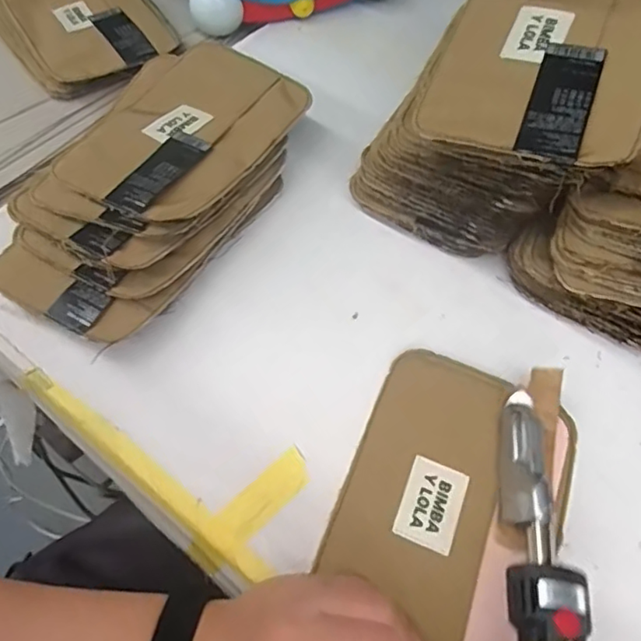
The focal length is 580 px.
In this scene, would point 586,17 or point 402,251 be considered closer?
point 586,17

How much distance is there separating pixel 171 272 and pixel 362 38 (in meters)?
0.398

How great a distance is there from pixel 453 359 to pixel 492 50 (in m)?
0.208

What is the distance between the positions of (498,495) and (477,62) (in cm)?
27.0

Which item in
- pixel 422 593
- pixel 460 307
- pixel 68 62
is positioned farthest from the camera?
pixel 68 62

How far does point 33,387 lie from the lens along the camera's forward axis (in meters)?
0.400

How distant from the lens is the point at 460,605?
1.094 feet

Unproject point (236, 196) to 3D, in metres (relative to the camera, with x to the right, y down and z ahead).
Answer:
(-0.064, -0.096, 0.438)

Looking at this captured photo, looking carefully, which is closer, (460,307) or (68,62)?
(460,307)

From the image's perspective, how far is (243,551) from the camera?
351mm

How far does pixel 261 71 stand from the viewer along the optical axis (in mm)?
491

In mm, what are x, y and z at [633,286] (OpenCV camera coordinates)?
(191, -21, 356)

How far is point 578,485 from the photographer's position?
0.378m

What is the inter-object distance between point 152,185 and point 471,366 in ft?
0.860

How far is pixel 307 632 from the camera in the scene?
0.917 ft

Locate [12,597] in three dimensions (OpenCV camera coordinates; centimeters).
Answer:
(-16.6, 14.9, 32.0)

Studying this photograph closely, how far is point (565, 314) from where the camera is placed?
42.4cm

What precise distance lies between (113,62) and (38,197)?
20.9cm

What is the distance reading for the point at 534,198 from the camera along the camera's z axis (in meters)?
0.398

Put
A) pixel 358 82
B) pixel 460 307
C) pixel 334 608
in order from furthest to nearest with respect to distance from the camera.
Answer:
pixel 358 82 > pixel 460 307 > pixel 334 608

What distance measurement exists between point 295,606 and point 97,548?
0.931ft

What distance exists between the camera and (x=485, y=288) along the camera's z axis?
445 mm

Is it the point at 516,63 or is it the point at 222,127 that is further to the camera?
the point at 222,127
